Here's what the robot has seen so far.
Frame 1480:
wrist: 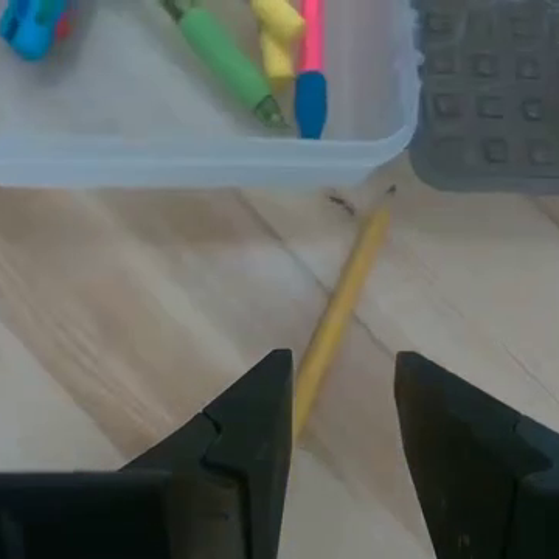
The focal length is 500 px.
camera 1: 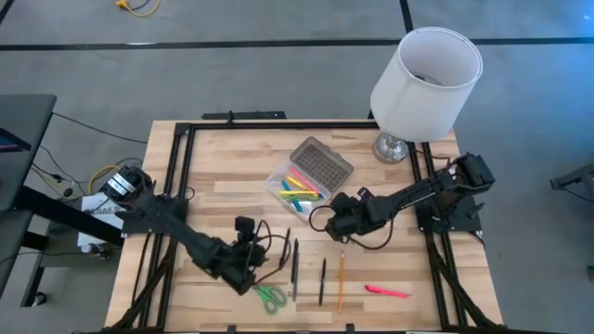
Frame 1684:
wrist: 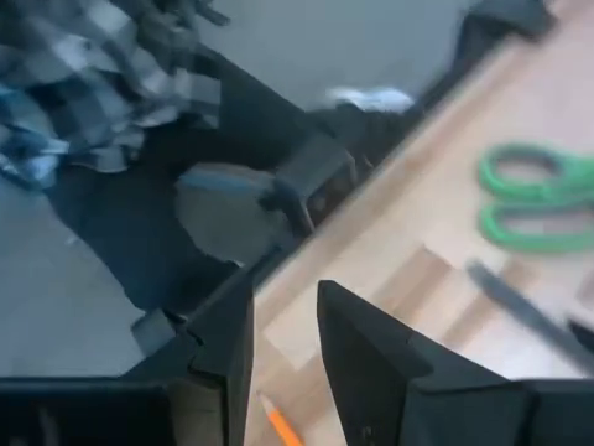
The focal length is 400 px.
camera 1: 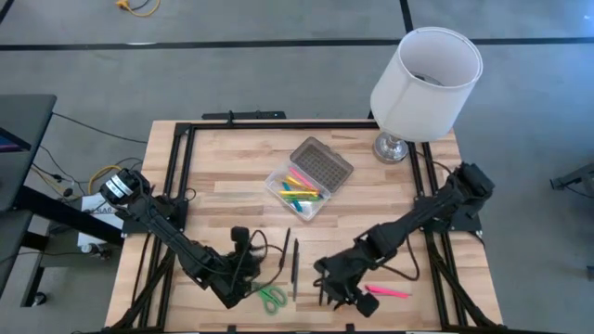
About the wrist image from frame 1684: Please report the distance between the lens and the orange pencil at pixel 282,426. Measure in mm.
223 millimeters
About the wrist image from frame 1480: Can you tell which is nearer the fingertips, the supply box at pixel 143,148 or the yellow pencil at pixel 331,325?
The yellow pencil
